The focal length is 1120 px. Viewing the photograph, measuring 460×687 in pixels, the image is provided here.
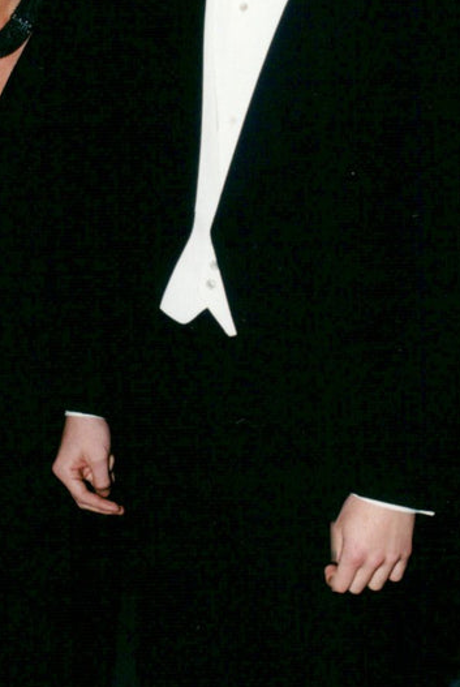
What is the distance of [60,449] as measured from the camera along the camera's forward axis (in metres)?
1.58

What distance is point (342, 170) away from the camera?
4.32 feet

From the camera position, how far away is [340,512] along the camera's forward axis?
140cm

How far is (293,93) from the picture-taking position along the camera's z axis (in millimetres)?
1301

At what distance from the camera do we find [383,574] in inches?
54.1
